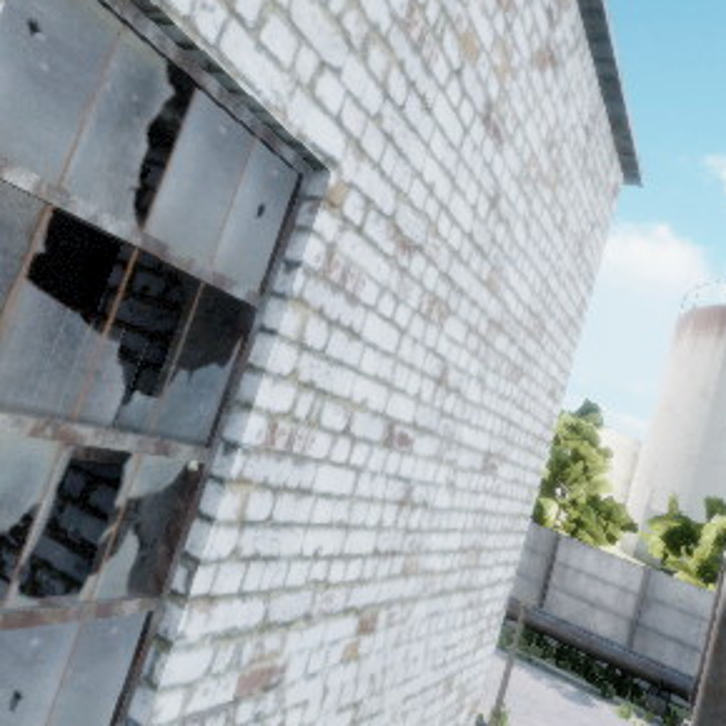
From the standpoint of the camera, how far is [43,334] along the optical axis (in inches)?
305

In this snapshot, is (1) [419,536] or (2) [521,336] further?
(2) [521,336]

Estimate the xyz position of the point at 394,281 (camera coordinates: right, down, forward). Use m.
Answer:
(0.24, -0.73, 6.96)

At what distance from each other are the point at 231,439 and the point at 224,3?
2.79 m

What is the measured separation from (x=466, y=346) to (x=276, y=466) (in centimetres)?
389

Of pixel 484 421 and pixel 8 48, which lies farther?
pixel 484 421

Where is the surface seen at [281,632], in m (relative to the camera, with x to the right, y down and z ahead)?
(-0.70, 2.08, 6.77)

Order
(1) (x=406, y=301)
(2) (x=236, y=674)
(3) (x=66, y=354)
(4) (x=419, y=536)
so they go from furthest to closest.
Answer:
(4) (x=419, y=536), (3) (x=66, y=354), (1) (x=406, y=301), (2) (x=236, y=674)

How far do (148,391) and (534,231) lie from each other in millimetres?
5946

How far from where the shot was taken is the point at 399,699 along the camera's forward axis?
10.3m

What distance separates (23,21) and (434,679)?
9.96 meters

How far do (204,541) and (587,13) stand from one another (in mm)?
8193

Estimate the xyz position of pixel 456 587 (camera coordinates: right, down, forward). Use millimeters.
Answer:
(1124, 2832, 11481)

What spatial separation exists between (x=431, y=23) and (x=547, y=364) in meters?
7.72

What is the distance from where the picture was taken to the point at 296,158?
5287mm

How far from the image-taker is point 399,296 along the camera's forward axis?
281 inches

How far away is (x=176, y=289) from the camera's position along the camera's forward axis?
673cm

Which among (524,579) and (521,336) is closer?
(521,336)

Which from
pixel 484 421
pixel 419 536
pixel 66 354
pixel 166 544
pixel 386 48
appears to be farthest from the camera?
pixel 484 421

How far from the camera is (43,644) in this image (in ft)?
21.6

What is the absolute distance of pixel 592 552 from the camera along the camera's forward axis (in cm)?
3096

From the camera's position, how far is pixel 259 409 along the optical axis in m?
5.46

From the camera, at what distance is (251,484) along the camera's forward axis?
223 inches
